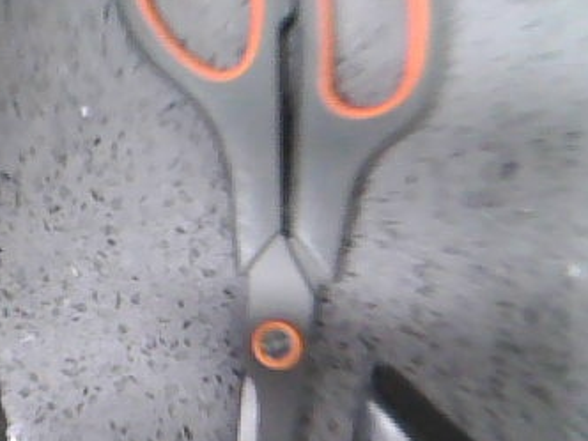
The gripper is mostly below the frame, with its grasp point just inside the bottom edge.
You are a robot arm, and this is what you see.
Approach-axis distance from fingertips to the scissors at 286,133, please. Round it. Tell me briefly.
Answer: 10 cm forward.
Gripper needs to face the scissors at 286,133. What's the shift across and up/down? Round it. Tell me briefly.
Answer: 3 cm right and 1 cm up, roughly.
